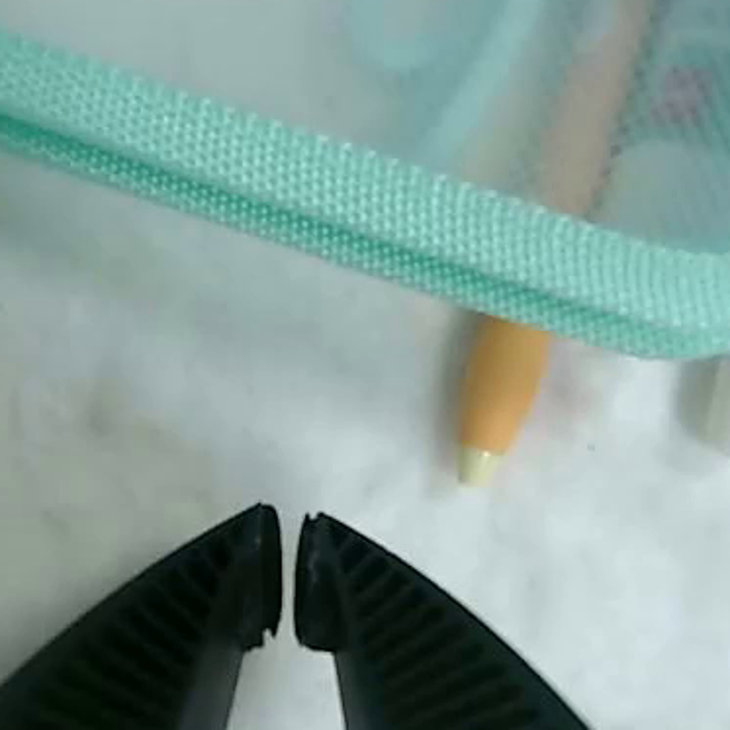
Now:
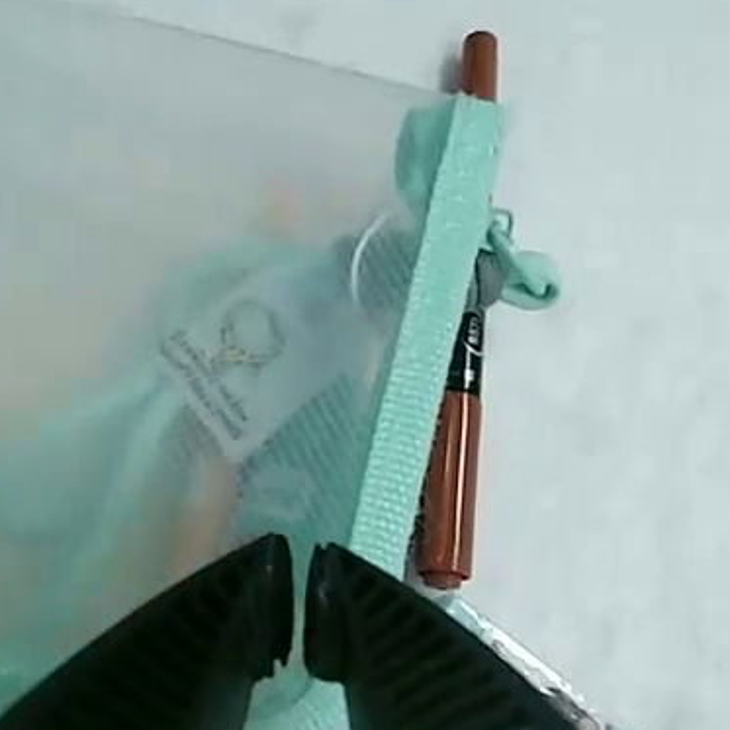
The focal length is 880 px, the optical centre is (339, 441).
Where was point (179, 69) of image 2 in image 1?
out of view
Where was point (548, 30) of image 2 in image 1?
out of view
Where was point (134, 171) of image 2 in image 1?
out of view
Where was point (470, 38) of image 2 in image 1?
out of view
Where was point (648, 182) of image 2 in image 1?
out of view
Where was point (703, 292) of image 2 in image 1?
out of view
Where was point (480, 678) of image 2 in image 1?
on the gripper
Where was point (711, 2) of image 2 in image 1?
out of view
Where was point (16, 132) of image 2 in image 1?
out of view
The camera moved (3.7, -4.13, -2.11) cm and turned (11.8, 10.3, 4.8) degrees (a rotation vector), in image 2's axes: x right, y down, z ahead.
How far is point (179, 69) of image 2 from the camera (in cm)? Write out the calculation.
Match in image 1: out of view, so can't triangulate
Depth: about 20.8 cm
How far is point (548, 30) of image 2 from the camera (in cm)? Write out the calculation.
Match in image 1: out of view, so can't triangulate
Depth: about 23.4 cm
